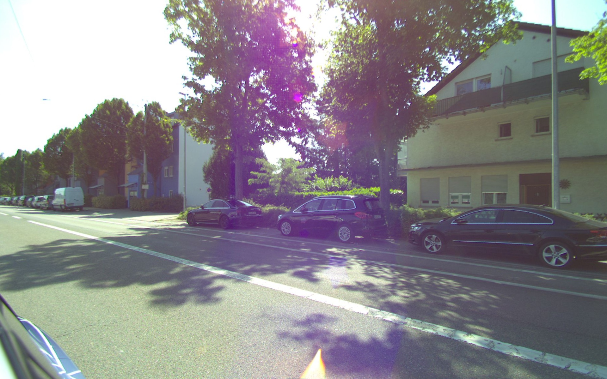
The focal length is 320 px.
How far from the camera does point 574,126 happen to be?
1440cm

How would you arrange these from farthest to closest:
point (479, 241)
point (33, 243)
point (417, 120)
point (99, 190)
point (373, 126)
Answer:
point (99, 190) → point (373, 126) → point (417, 120) → point (33, 243) → point (479, 241)

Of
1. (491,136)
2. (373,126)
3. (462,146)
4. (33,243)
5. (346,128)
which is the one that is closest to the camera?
(33,243)

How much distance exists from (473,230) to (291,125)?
1328 cm

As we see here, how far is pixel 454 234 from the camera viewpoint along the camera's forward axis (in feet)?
27.6

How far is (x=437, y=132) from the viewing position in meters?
19.3

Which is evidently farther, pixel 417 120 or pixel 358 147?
pixel 358 147

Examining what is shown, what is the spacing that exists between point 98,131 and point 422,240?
40181 mm

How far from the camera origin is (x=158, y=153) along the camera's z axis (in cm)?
3141

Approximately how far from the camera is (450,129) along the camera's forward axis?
18.6m

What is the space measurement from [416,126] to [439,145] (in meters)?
7.18

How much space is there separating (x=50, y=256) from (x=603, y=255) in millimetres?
12468

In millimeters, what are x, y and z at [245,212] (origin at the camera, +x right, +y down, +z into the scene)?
(-2553, 1112, 15011)

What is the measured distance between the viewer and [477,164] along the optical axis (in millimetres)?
16401

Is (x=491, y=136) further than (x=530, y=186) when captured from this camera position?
Yes

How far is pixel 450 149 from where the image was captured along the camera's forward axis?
1860 centimetres

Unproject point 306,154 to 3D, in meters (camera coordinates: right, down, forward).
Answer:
(0.93, -3.86, 36.54)

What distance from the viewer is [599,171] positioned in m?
13.8

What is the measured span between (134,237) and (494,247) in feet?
37.7

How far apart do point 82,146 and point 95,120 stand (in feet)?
11.3

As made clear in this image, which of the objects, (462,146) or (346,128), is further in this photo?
(462,146)

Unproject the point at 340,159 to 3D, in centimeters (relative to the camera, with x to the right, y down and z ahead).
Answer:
(452, -301, 3377)

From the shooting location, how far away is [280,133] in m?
20.2
